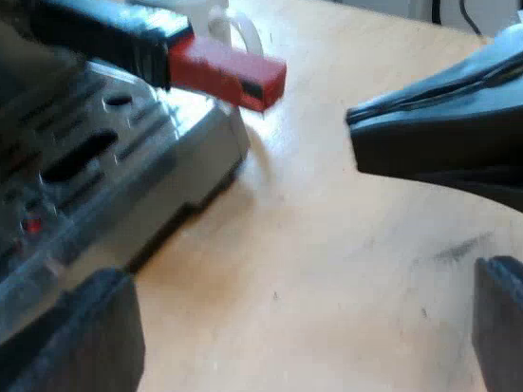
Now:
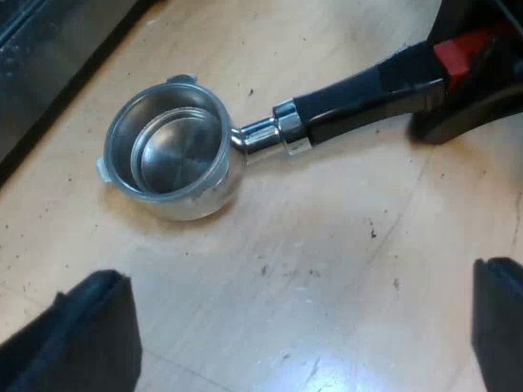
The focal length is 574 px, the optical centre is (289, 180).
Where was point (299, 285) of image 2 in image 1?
out of view
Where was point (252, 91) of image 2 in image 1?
[276, 294]
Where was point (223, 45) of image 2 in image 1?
[250, 252]
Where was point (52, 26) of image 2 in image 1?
[97, 233]
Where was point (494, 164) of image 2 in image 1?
hidden
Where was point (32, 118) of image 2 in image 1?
hidden
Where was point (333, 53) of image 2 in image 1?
[353, 259]
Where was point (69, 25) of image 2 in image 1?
[112, 233]
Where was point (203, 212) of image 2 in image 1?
out of view
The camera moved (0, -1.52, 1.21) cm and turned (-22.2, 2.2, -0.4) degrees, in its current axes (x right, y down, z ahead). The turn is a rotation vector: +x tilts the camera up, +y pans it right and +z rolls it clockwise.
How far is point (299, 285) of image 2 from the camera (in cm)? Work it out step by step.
Match in image 1: out of view, so can't triangulate
Depth ≈ 27.2 cm
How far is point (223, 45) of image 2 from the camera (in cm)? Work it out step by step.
Match in image 1: (250, 252)
Lens distortion: small
Without the rotation = (250, 252) rotated by (22.2, -2.2, 0.4) degrees = (226, 25)
Parallax in y = 25 - 45 = -20 px
Pixels from centre = 25 - 180 = -155 px
Depth = (focal length · move down - pixels from centre · move ahead) / parallax = (574 · (-1.52) - (-155) · 1.21) / (-20) = (-872.48 - (-187.55)) / (-20) = -684.93 / (-20) = 34.2 cm
